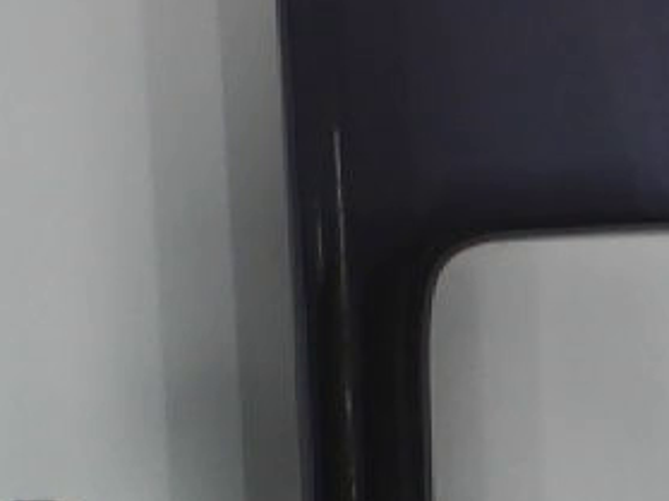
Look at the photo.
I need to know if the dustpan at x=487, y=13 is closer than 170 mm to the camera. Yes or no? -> no
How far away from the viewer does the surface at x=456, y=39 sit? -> 12 in
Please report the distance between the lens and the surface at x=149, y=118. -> 11 in
